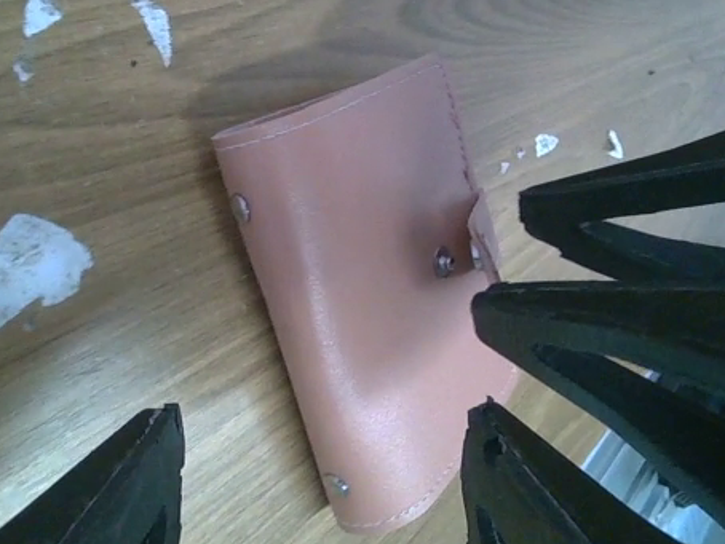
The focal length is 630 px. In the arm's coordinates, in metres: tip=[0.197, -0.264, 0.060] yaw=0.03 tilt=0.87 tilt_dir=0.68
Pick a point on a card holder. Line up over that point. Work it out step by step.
Card holder: at (360, 206)
Spot straight below the gripper: (154, 389)
Gap right in the image ≈ 0.042 m
Gap up in the image ≈ 0.039 m
Image right, in the arm's axes = (cos(yaw), sin(yaw)) = (cos(0.03), sin(0.03)) = (1.000, 0.030)
Image up, in the arm's axes = (-sin(yaw), cos(yaw)) = (-0.030, 1.000)
Move = gap right × image right + gap up × image up = 0.042 × (1.000, 0.030) + 0.039 × (-0.030, 1.000) = (0.041, 0.040) m
Goal = tip + move = (0.197, -0.264) + (0.041, 0.040) = (0.238, -0.224) m
Length of the move = √(0.041² + 0.040²) = 0.057 m
Lined up to begin with (within 0.02 m)? 0.057 ≥ 0.02, so no
